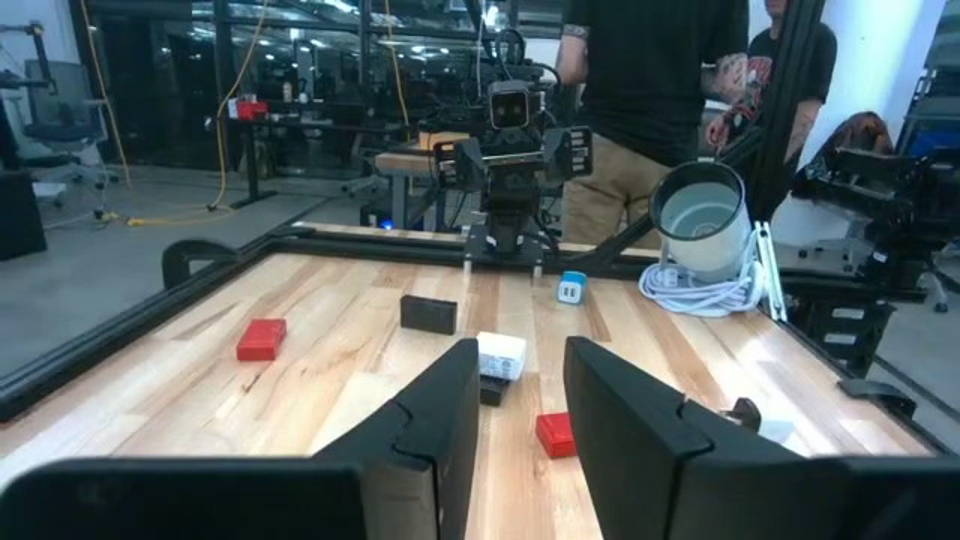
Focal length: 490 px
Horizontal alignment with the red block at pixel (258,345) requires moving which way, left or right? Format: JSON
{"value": "left"}
